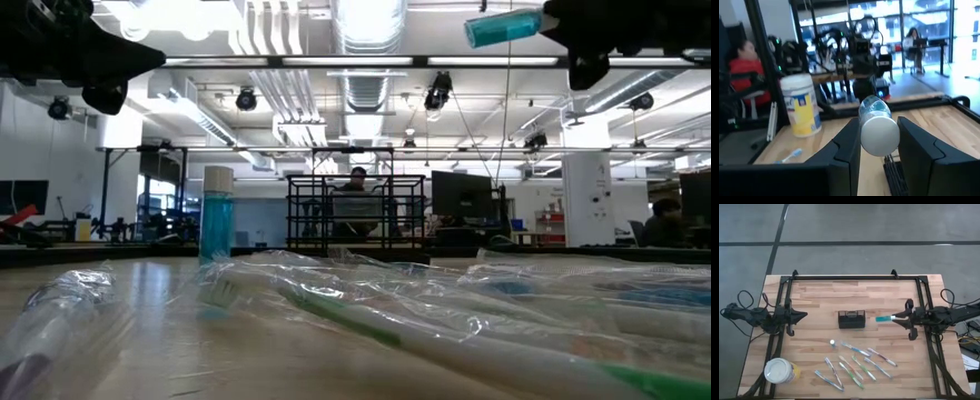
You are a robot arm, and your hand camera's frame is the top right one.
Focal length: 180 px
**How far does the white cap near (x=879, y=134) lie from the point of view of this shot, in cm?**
9.5 centimeters

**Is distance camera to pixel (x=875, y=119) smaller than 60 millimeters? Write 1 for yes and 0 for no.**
0

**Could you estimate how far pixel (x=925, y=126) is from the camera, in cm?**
58.5 centimeters

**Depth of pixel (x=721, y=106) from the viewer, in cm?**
76.6 centimeters

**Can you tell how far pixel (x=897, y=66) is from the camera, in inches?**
176.8 inches

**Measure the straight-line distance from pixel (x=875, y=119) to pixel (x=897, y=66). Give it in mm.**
4641 millimeters

